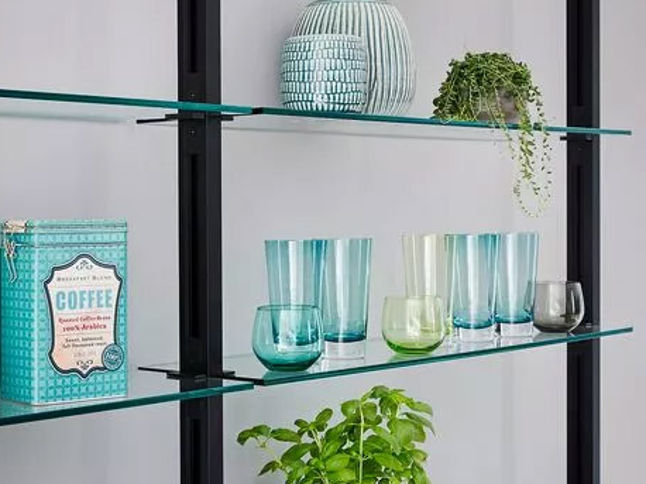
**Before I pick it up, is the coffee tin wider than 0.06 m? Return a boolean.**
true

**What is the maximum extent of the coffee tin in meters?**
about 0.19 m

